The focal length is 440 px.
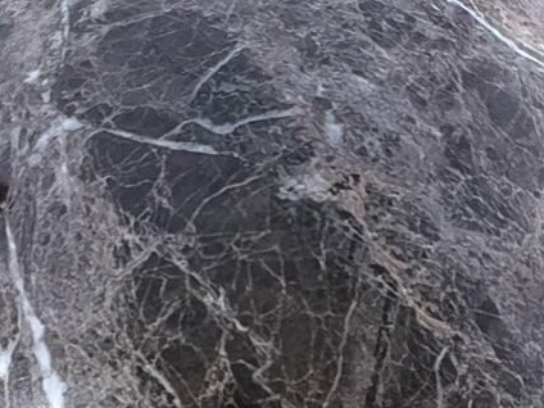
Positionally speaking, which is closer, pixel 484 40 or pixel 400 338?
pixel 400 338

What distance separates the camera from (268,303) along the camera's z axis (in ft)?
0.381

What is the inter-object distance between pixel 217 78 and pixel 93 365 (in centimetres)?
11.1

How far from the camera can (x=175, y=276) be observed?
12.1 cm

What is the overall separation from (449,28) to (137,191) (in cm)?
15.6

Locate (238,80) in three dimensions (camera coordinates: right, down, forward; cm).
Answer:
(-1.3, -4.7, 16.3)

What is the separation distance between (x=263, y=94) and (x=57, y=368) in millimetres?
115

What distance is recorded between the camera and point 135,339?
0.363 ft

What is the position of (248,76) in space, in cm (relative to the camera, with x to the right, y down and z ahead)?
(-0.9, -4.9, 16.4)

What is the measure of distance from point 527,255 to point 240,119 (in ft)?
0.348

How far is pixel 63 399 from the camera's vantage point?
0.101 m

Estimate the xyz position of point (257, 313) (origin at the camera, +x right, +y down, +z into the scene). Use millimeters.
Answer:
(-4, 29, 114)

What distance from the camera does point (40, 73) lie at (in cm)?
17.1

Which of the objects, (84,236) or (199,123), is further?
(199,123)

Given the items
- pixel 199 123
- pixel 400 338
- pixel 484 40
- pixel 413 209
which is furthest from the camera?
pixel 484 40

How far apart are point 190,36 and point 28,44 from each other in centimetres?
8.5

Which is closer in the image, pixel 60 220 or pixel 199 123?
pixel 60 220

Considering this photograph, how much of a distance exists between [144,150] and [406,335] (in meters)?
0.102

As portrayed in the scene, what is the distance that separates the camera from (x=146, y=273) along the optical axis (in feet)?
0.397

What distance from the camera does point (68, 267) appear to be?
122 millimetres

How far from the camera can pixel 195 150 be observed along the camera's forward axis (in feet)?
0.474

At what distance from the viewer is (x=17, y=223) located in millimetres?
130

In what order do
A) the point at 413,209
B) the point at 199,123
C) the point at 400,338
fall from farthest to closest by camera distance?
the point at 199,123, the point at 413,209, the point at 400,338
